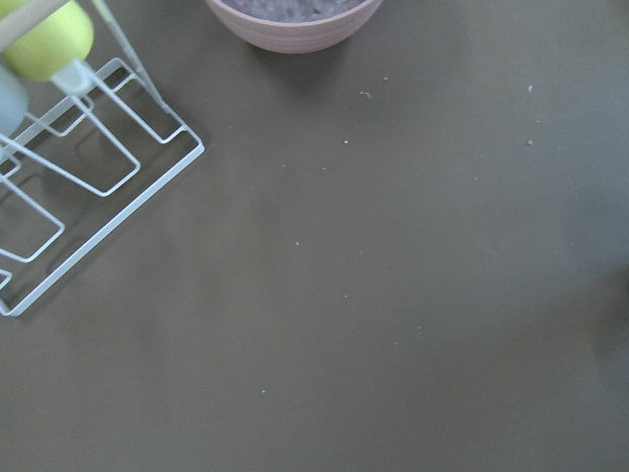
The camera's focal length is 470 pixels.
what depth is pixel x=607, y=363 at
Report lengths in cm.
41.3cm.
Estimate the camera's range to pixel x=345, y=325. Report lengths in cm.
42.0cm.
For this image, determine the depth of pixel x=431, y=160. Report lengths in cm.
45.6cm.
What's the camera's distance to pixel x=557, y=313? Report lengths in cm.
42.3cm.
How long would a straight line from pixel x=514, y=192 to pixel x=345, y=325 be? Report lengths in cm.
20.7cm.
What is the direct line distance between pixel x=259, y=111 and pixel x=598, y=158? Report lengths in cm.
33.6cm.
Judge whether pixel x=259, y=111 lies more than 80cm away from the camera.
No.
